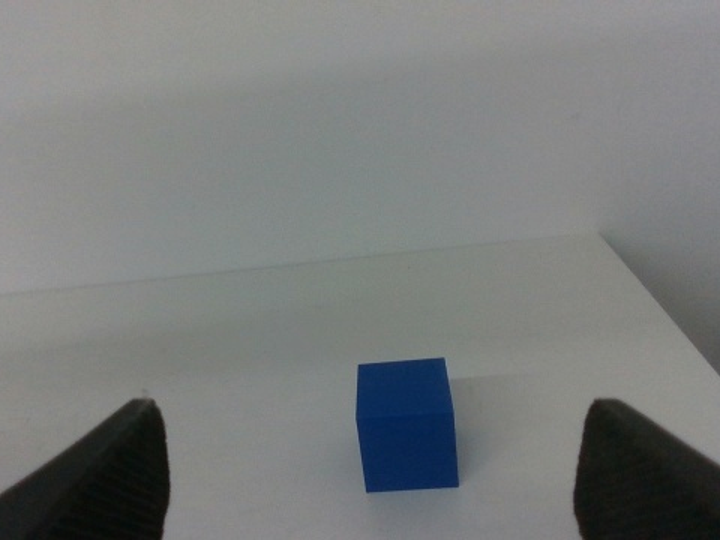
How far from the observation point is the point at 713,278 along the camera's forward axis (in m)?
0.686

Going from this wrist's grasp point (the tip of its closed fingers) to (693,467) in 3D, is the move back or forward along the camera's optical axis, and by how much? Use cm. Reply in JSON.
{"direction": "back", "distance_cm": 2.7}

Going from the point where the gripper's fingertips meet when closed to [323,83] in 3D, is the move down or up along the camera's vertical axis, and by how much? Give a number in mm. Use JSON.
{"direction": "up", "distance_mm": 197}

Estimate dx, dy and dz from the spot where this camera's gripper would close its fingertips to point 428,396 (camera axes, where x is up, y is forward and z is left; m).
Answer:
(-0.034, 0.232, -0.033)

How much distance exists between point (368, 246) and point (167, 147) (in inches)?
8.35

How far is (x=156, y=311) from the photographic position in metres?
0.603

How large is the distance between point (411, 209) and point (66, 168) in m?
0.328

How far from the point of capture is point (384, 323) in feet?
1.769

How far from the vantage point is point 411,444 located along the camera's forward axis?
349mm

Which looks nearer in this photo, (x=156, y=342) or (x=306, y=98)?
(x=156, y=342)

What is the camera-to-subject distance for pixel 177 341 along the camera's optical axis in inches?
21.58

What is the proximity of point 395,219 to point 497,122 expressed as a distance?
129 mm

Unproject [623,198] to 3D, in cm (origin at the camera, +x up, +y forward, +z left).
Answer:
(6.7, 65.1, -24.8)

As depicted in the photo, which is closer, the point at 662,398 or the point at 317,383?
the point at 662,398

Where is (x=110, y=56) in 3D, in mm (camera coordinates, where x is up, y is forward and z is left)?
(187, 587, 218)

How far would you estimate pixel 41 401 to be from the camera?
0.486 metres

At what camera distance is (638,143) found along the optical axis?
62.8 cm

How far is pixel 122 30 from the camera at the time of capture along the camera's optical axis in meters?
0.579

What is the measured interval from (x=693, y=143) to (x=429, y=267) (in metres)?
0.263

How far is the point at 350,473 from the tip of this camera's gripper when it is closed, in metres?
0.281

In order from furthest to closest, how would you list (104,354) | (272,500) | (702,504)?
(104,354), (272,500), (702,504)

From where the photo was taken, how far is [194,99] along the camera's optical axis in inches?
23.81

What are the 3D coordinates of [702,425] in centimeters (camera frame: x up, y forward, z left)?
(-8.9, 39.8, -19.6)

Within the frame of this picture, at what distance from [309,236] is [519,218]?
0.667ft

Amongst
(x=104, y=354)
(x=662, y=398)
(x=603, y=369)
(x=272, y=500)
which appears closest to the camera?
(x=272, y=500)

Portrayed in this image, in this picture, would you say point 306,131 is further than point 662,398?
Yes

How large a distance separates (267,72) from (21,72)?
0.217 m
